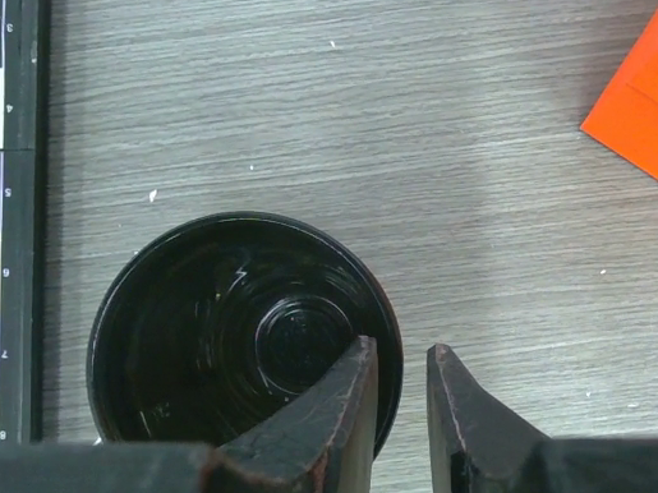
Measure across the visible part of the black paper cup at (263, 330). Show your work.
Real size ≈ 8.2 cm
Edges: (95, 323), (399, 336)
Size in pixels = √((399 - 95)² + (336 - 323)²) = 304 px
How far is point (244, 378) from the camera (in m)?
0.200
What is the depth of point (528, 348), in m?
0.260
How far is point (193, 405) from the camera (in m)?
0.179
